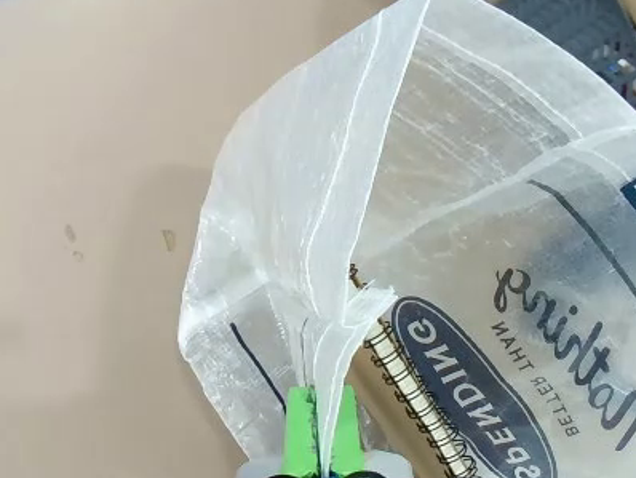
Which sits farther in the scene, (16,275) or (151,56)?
(151,56)

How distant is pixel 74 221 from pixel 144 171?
5.3 centimetres

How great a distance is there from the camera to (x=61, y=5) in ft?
1.15

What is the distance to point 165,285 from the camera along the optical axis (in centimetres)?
33.9

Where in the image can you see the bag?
(424,392)

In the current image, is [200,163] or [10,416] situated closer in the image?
[10,416]

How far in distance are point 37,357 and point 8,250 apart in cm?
6.5

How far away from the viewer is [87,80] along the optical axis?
34.7cm

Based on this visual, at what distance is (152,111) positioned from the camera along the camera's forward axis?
359 mm

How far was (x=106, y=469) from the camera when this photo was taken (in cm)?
30.2

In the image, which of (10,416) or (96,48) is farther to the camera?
(96,48)

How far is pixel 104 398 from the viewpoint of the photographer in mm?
312

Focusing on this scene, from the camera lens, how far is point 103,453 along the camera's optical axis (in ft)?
1.00

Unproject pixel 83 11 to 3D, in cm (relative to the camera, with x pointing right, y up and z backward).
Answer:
(-16.1, 15.7, -35.4)

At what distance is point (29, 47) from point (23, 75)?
0.072 feet

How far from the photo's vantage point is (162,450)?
316 mm

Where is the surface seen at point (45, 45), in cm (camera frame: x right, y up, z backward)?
(-18.1, 13.0, -34.1)

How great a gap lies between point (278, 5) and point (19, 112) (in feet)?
0.65
